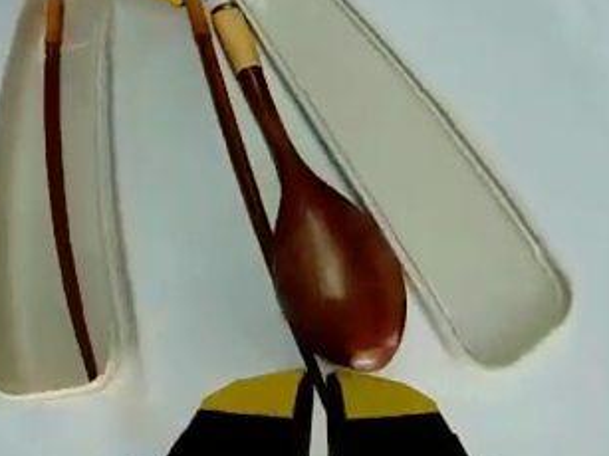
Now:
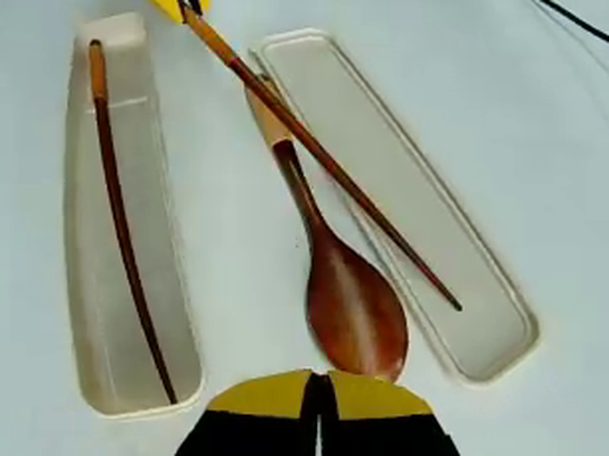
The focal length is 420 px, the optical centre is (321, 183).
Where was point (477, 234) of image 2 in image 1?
[489, 176]
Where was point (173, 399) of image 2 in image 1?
[92, 377]
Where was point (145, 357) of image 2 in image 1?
[65, 327]
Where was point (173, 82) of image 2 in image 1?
[132, 20]
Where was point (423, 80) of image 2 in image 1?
[420, 6]
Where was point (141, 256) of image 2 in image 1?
[74, 208]
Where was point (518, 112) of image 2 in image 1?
[534, 41]
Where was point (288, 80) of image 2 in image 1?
[259, 9]
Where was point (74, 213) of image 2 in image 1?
[12, 164]
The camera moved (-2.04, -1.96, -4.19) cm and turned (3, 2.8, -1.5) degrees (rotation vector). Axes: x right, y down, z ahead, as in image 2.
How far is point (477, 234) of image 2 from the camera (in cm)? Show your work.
In image 1: (489, 176)
Lens distortion: too large to triangulate
Estimated depth ≈ 20.8 cm
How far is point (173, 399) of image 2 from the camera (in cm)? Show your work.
In image 1: (92, 377)
Lens distortion: too large to triangulate
Estimated depth ≈ 14.5 cm
